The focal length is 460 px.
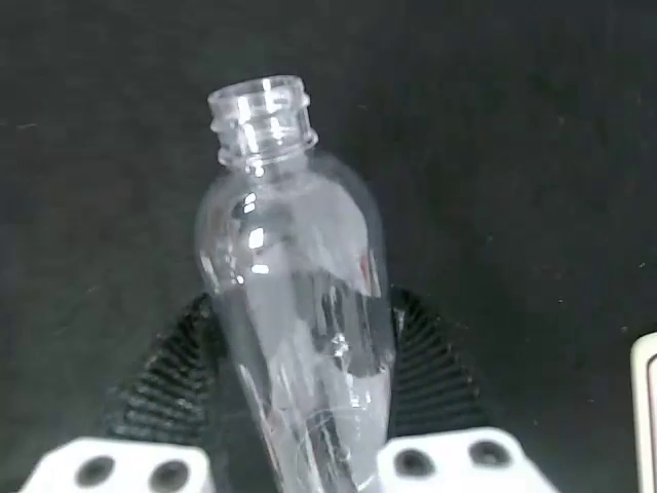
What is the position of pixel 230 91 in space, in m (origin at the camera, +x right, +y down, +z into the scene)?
(-0.031, -0.050, 0.159)

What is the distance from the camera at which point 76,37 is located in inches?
6.00

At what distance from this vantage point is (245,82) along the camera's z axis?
159 millimetres

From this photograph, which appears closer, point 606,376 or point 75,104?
point 75,104

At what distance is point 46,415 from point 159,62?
0.487 ft

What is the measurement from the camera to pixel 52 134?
0.527ft

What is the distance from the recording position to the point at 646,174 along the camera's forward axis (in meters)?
0.18

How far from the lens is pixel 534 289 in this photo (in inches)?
7.53

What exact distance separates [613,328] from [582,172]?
7.0 cm

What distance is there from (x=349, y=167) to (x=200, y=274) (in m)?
0.07

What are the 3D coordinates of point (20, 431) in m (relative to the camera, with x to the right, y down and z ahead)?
(-0.125, 0.079, 0.193)

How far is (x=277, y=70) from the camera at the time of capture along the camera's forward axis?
158mm

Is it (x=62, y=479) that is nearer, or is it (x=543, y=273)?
(x=62, y=479)

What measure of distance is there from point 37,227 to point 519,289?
7.35 inches

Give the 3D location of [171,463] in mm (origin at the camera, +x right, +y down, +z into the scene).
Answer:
(-25, 36, 76)

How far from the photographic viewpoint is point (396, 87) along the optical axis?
164mm

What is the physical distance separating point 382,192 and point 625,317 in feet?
0.39

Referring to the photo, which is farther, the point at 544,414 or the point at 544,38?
the point at 544,414

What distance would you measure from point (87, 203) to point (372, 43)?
0.377 ft

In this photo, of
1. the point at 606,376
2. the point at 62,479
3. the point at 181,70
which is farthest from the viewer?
the point at 606,376

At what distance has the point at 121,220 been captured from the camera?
0.17 metres

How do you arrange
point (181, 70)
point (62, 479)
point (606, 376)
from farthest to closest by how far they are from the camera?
point (606, 376), point (181, 70), point (62, 479)

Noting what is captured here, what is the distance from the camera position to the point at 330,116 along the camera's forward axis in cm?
16.5
